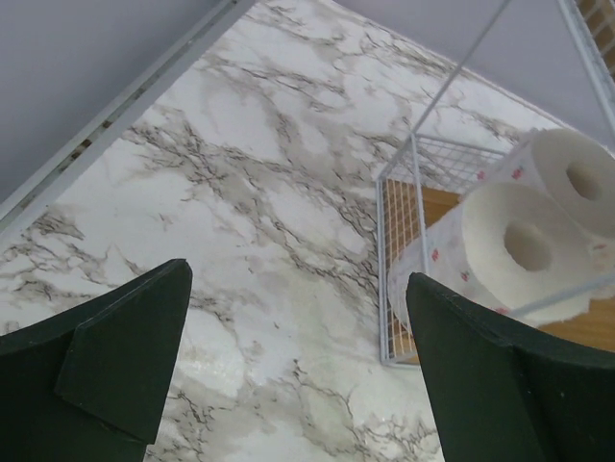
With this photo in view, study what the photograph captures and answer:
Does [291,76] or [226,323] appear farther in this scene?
[291,76]

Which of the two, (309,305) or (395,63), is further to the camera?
(395,63)

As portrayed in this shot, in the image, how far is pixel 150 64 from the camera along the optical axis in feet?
1.46

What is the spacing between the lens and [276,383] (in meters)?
0.30

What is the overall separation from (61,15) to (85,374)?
349mm

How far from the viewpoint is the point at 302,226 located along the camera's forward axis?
1.217 ft

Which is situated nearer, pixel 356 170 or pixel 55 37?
pixel 55 37

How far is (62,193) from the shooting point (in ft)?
1.07

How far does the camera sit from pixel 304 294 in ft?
1.12

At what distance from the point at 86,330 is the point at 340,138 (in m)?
0.38

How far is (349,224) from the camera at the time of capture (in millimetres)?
386

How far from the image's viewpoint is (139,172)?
13.87 inches

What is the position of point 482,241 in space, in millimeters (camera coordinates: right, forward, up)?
(117, 254, -4)

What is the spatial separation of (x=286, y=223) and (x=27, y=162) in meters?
0.24

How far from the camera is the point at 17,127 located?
12.54 inches

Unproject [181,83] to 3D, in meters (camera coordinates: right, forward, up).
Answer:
(-0.142, 0.411, 0.167)

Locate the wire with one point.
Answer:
[404,184]

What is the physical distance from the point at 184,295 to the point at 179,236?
0.666ft
